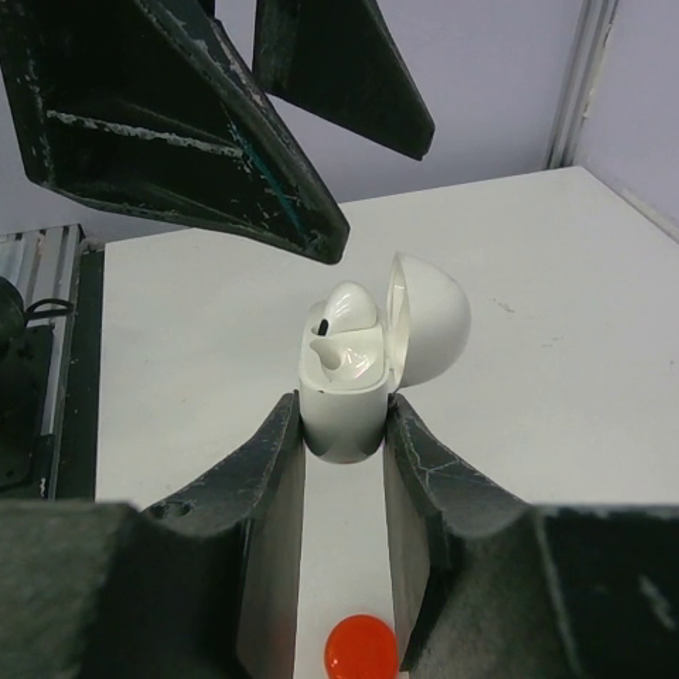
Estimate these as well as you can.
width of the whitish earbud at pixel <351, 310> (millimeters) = 13
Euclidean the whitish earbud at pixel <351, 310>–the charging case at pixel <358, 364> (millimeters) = 17
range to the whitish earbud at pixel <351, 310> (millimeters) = 136
